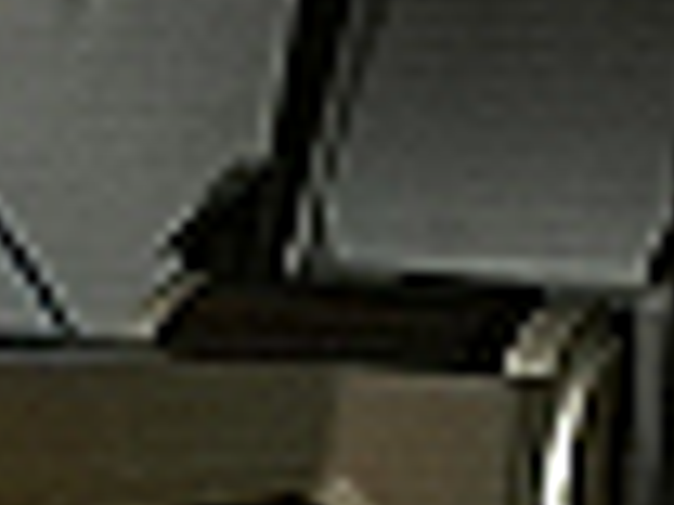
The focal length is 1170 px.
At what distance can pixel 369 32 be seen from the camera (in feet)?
1.826

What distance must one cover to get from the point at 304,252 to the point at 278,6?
0.112 metres

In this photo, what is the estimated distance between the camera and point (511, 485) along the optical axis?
344 mm

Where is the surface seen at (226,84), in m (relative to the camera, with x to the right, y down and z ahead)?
(-0.047, -0.076, 0.550)

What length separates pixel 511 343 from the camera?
0.367 metres

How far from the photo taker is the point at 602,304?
37.6cm

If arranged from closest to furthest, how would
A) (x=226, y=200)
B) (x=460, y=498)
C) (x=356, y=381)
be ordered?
1. (x=356, y=381)
2. (x=460, y=498)
3. (x=226, y=200)

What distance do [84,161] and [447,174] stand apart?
0.180 meters

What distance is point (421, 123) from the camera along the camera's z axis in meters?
0.528

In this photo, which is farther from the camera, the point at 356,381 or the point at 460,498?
the point at 460,498

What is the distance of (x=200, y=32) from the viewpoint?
566 mm

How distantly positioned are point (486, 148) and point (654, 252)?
0.363ft

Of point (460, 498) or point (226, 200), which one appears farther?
point (226, 200)

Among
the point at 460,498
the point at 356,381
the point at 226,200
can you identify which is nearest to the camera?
the point at 356,381

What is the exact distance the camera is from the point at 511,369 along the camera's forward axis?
0.358m

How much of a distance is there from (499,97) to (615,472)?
0.197 metres

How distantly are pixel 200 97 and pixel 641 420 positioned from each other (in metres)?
0.272

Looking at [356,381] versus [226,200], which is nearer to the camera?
[356,381]

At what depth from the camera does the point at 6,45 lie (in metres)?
0.629

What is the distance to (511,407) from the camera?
0.343 meters

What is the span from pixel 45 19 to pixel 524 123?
0.846ft

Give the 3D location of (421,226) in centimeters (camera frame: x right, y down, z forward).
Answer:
(3.8, -1.1, 51.2)

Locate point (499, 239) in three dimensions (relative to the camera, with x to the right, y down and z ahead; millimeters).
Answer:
(68, -5, 487)
